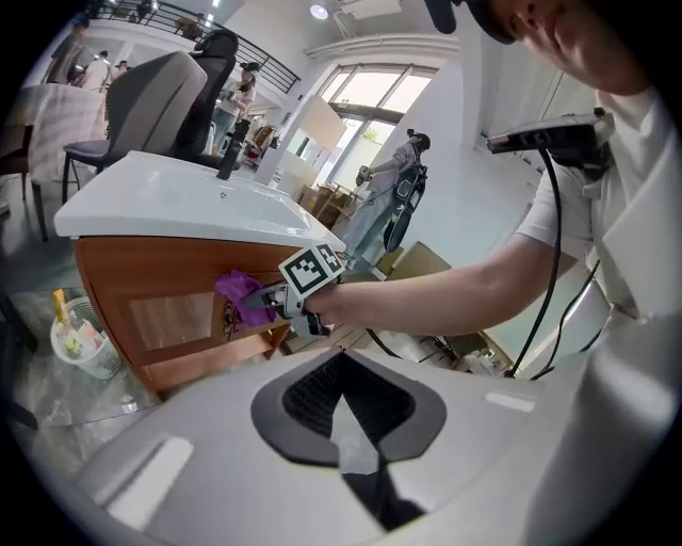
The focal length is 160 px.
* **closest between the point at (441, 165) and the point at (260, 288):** The point at (260, 288).
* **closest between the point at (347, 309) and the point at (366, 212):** The point at (347, 309).
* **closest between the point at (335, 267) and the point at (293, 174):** The point at (335, 267).
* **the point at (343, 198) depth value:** 9 ft.
